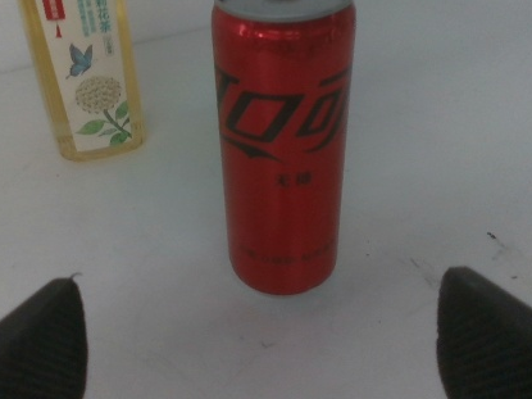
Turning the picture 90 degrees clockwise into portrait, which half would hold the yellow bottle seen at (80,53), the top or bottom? Top.
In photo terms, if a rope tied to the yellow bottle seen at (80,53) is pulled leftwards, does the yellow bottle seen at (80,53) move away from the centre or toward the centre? Away from the centre.
